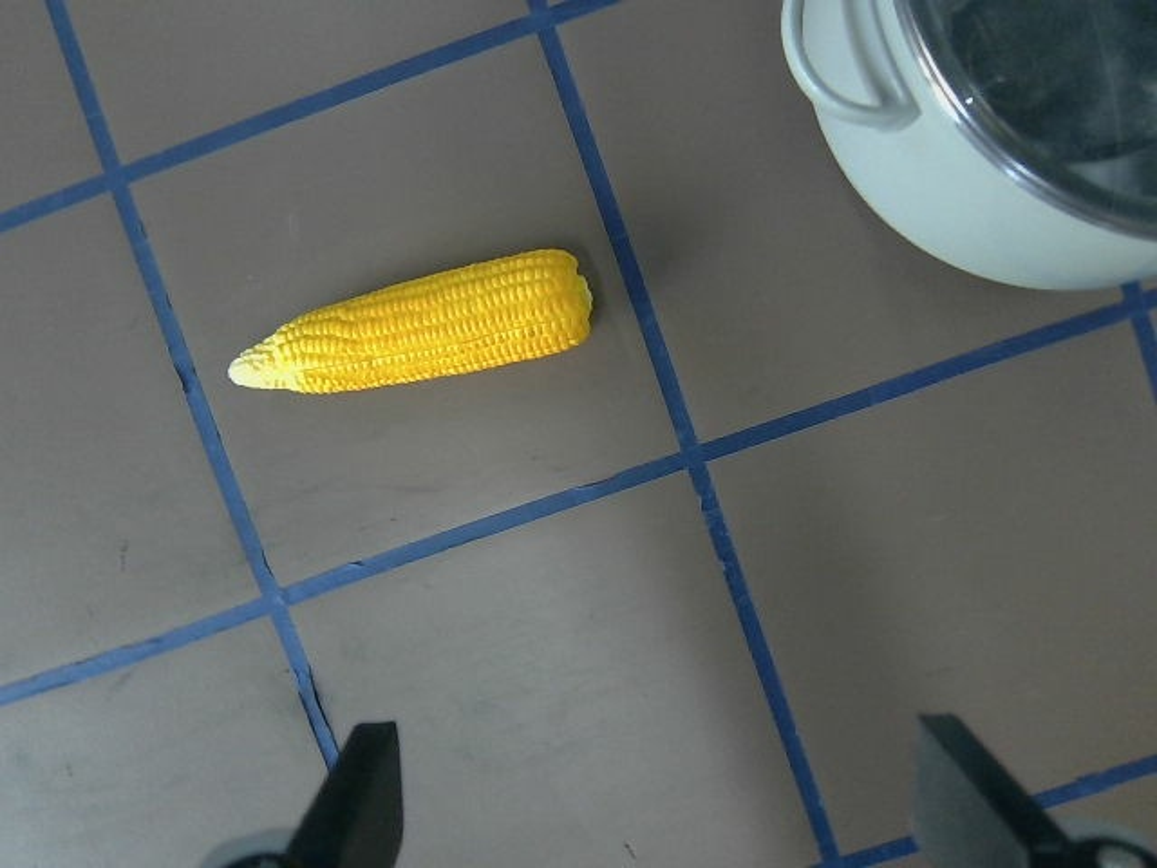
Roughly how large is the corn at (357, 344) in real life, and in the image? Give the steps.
Physical span: about 18.5 cm
Opposite edges: (228, 374), (588, 292)
Span in the image = sqrt((588 - 228)^2 + (374 - 292)^2) = 369 px
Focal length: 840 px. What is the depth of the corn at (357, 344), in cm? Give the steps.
Depth = focal length * physical span / span in the image = 840 * 18.5 / 369 = 42.1 cm
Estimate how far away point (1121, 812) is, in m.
0.448
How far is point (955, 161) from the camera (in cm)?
31.2
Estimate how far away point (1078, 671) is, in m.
0.443
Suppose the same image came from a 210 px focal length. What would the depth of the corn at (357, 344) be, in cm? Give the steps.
Depth = focal length * physical span / span in the image = 210 * 18.5 / 369 = 10.5 cm
